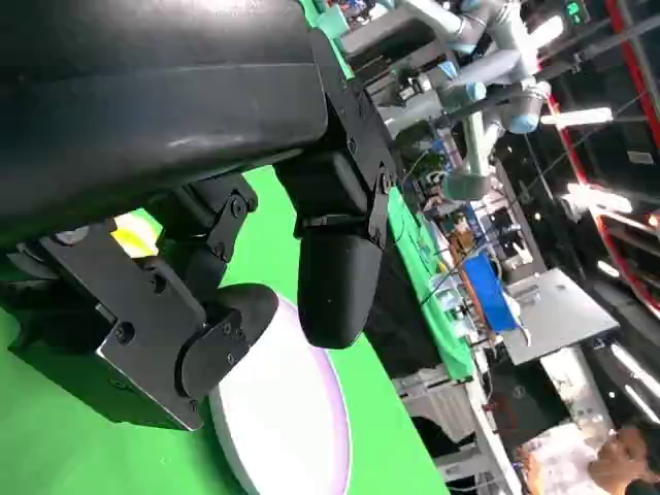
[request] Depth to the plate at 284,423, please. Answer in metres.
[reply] ~0.348 m
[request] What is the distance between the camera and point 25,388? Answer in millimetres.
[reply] ~182 mm
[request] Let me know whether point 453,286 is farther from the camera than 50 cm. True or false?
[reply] true
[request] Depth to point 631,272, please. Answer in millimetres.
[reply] ~5324 mm
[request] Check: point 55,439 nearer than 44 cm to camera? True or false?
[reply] true
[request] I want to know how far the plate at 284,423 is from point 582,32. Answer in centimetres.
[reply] ~624.0 cm
